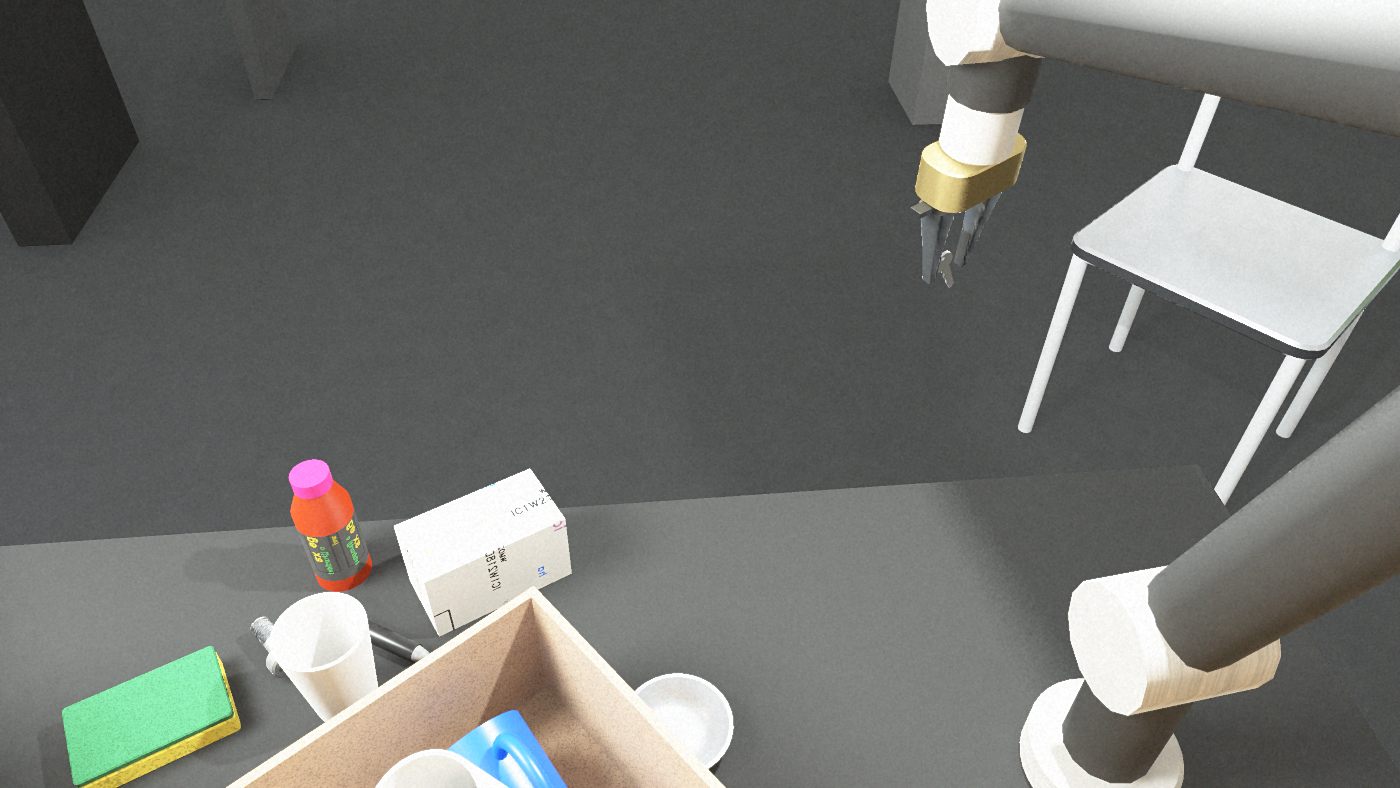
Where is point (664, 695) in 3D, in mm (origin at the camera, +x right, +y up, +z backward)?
(-27, -230, -752)

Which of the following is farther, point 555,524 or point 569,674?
point 555,524

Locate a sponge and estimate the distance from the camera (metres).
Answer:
(149,721), 0.715 metres

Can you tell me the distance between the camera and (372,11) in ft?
11.943

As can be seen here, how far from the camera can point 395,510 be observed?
1857 millimetres

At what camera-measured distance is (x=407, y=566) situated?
2.675 feet

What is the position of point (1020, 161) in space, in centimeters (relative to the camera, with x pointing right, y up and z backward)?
(25.1, 18.2, -77.3)

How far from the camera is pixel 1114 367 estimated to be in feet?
7.202

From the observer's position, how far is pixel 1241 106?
10.377 feet

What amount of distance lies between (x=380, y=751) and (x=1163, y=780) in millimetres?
536

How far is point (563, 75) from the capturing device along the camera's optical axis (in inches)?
128.40

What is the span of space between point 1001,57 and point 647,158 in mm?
2262

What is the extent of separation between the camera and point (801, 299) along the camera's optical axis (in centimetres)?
236.5

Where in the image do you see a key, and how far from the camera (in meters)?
[945,267], 0.852 meters

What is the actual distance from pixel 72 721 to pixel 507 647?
1.064 feet

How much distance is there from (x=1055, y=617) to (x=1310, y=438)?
1.553 m

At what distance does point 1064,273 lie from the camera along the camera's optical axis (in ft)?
8.074

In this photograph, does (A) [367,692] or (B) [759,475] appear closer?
(A) [367,692]

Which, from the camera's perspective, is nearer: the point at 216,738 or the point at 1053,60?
the point at 216,738
